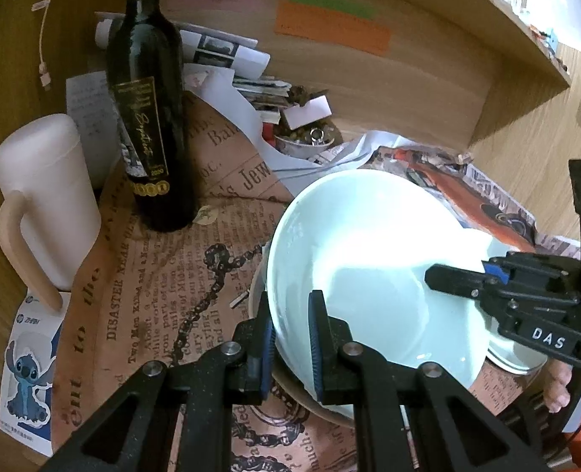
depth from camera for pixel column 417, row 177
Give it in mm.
~440 mm.
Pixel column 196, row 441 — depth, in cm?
~4.2 cm.
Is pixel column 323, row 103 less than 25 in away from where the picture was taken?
Yep.
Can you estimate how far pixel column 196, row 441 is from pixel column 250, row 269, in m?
~0.184 m.
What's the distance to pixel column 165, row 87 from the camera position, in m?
~0.169 m.
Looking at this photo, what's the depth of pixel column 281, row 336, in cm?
~9.7 cm.
